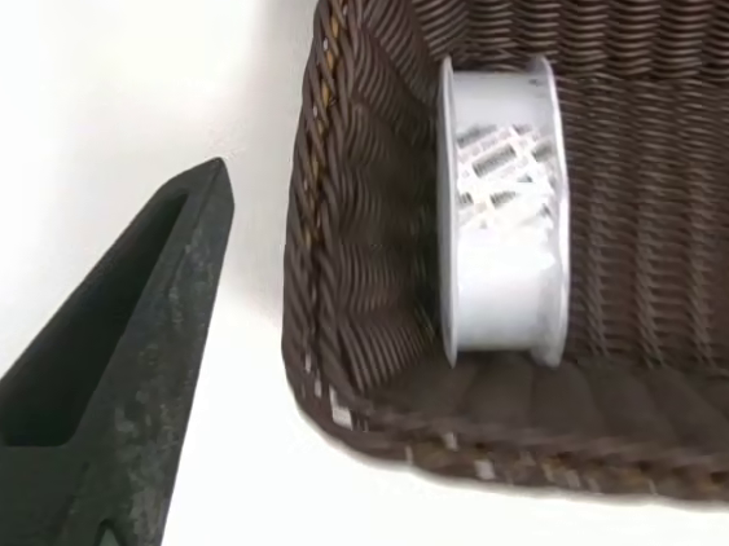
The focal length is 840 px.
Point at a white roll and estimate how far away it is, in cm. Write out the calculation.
Location: (500, 214)
Edges: (503, 71), (503, 349)
Size in the image = 349 − 71 = 278 px
Real size ≈ 8.9 cm
Distance from the camera = focal length × real size ÷ size in the image = 840 × 8.9 ÷ 278 = 26.9 cm
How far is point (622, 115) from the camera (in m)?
0.366
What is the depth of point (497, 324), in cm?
26.0
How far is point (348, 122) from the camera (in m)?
0.269
